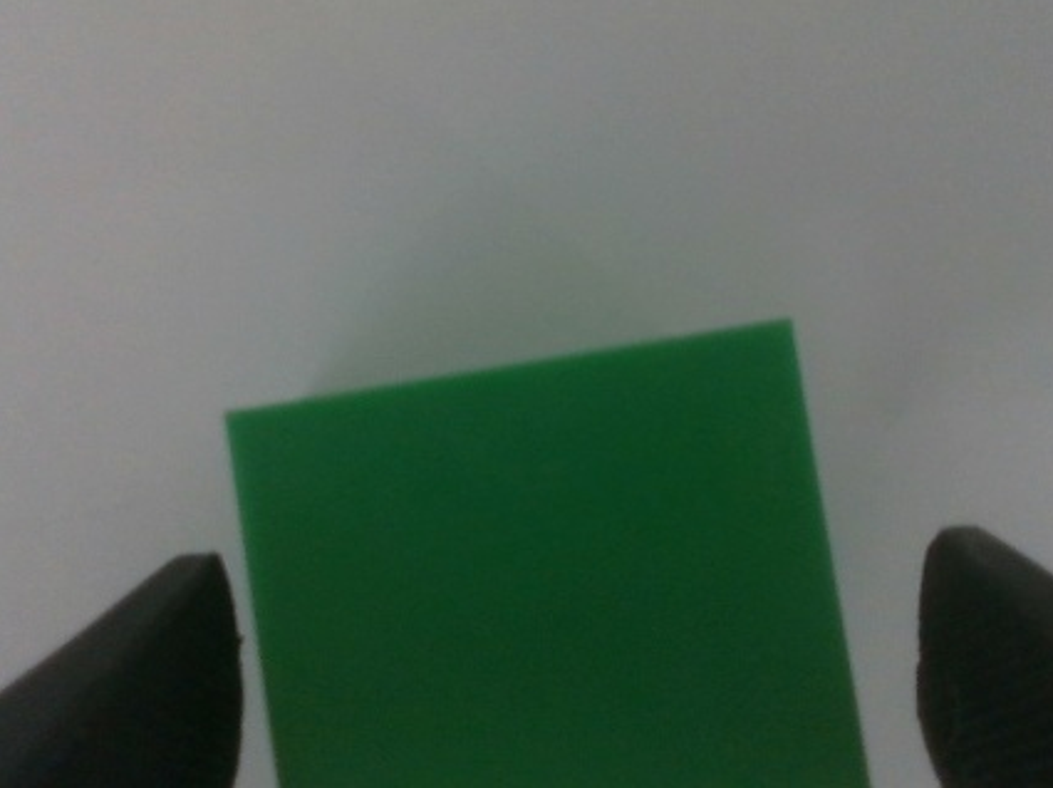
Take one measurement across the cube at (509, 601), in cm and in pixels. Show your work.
Physical size ≈ 5.6 cm
Endpoints: (259, 641), (830, 552)
Size in pixels = √((830 - 259)² + (641 - 552)²) = 578 px
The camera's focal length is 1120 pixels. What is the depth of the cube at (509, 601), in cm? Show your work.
Distance = focal length · physical size / size in pixels = 1120 · 5.6 / 578 = 10.9 cm
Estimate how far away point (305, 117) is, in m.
0.155
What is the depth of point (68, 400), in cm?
14.8
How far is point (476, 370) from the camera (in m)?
0.154
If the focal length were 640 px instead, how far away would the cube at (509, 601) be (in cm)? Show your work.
Distance = focal length · physical size / size in pixels = 640 · 5.6 / 578 = 6.2 cm
